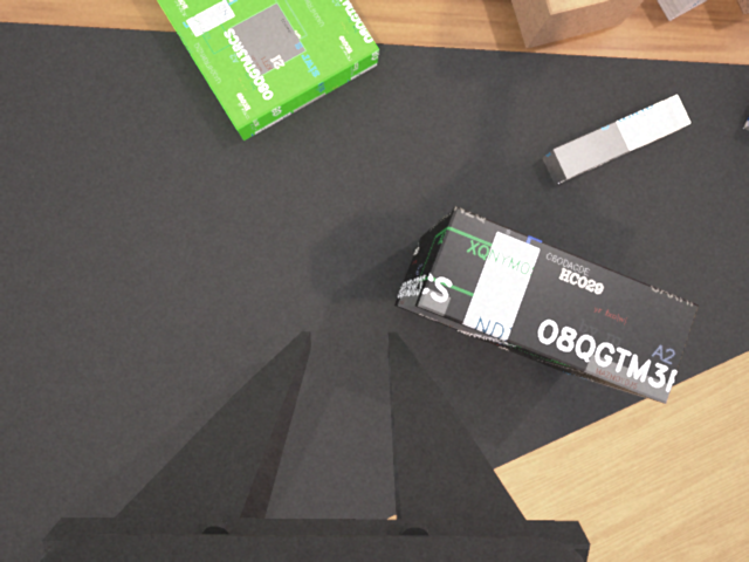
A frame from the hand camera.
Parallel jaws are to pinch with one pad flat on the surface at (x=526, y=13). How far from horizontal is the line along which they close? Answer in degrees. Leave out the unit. 0
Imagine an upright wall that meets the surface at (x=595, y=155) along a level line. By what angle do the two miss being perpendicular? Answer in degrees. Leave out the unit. 0
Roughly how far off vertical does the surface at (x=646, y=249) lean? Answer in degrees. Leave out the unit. 90
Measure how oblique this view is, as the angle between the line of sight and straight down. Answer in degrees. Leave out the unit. 5
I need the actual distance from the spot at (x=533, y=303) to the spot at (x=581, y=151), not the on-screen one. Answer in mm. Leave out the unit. 105
